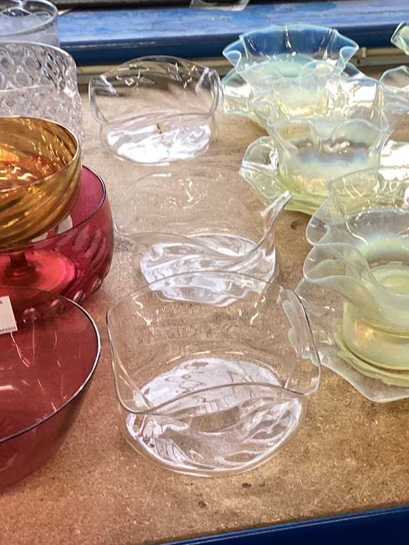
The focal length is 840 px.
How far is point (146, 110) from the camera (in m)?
1.184
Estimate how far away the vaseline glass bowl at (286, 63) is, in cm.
127.4
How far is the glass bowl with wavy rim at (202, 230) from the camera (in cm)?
91.1
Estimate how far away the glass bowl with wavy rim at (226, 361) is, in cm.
72.8
